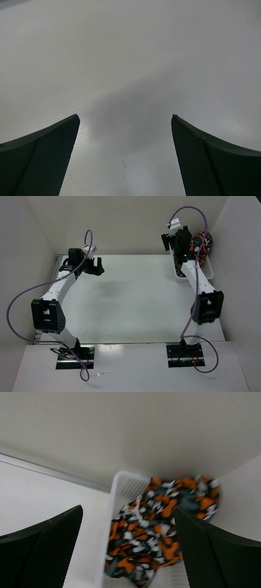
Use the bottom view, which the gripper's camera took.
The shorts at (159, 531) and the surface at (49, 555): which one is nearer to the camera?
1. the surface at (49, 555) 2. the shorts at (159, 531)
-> 1
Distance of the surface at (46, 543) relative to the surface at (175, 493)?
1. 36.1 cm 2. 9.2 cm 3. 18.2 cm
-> 1
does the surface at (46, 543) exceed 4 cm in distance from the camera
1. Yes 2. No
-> 1
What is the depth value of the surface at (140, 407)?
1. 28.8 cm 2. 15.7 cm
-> 1
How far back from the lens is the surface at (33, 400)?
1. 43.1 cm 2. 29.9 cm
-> 2
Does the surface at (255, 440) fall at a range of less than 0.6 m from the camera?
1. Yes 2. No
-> 1
